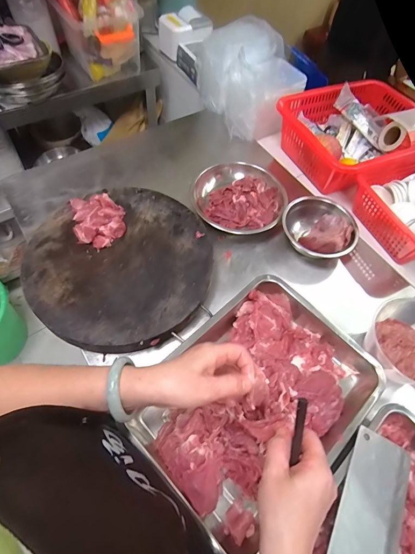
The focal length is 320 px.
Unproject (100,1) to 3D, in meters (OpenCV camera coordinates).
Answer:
(-0.266, -0.686, 0.788)

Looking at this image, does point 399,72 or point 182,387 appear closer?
point 182,387

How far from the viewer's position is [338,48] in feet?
3.938

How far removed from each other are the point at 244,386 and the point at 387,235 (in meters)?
0.485

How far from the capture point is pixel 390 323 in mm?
557

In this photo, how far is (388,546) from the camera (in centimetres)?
38.4

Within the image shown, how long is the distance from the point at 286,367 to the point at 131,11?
92.2 centimetres

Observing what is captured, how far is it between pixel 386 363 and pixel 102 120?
1.126 metres

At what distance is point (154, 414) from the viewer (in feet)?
1.659

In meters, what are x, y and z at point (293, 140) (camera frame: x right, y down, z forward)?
(0.203, -0.322, 0.749)

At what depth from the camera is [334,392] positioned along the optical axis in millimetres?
499

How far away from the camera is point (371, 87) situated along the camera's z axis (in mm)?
791

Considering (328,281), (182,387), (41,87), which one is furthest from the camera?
(41,87)

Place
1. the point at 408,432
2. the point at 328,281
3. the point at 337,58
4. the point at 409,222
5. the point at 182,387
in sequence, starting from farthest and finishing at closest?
the point at 337,58, the point at 328,281, the point at 409,222, the point at 408,432, the point at 182,387

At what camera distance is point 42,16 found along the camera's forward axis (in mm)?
864

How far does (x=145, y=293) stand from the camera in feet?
1.801

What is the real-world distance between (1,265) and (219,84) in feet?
3.489

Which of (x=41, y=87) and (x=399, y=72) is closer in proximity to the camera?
(x=41, y=87)

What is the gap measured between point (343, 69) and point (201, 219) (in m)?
1.039

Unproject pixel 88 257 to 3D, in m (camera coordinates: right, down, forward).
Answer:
(-0.215, -0.035, 0.575)

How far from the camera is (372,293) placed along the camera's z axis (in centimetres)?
70.2

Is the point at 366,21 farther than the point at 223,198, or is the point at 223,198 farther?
the point at 366,21

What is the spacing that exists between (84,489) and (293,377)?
356 millimetres
